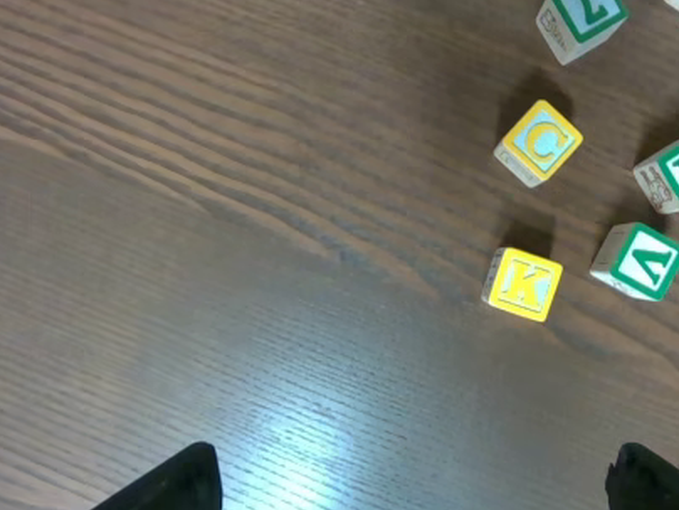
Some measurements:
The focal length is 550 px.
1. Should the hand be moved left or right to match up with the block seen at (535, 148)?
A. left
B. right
B. right
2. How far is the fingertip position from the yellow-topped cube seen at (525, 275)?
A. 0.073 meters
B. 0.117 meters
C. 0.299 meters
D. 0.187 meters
D. 0.187 meters
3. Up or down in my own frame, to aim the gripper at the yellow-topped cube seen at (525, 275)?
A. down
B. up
A. down
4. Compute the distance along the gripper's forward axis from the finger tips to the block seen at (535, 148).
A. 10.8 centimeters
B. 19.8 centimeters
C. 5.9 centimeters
B. 19.8 centimeters
